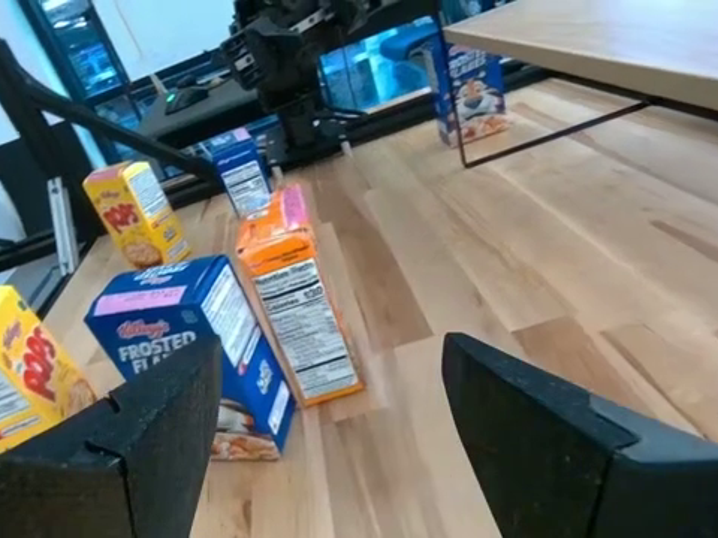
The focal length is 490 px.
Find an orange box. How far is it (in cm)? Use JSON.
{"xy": [277, 239], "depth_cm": 25.6}
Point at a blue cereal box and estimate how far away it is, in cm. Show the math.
Location: (477, 88)
Edge pixels: (434, 93), (501, 79)
Size in the image = √((501 − 434)² + (93 − 79)²) = 68 px
Physical size ≈ 7.7 cm
Depth = focal length × physical size ÷ size in the image = 490 × 7.7 ÷ 68 = 55.5 cm
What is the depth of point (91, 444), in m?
0.06
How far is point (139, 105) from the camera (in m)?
3.42
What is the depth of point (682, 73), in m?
0.20
